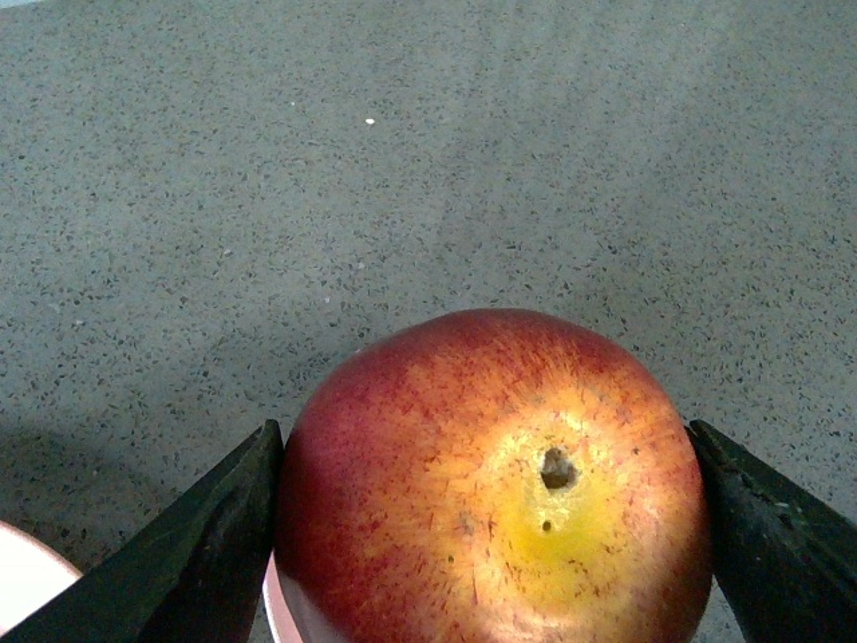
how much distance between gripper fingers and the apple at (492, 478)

0.027 m in a straight line.

